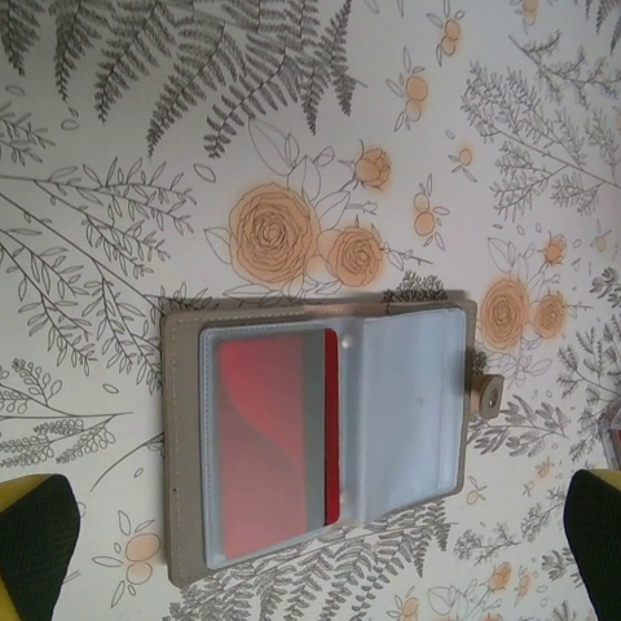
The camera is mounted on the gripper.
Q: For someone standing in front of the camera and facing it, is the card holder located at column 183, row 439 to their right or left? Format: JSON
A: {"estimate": "right"}
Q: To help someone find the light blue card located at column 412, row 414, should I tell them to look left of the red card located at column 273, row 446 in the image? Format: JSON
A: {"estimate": "no"}
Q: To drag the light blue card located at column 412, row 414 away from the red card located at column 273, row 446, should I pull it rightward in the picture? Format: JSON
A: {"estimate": "yes"}
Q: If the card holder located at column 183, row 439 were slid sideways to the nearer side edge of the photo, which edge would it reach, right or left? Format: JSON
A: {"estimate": "left"}
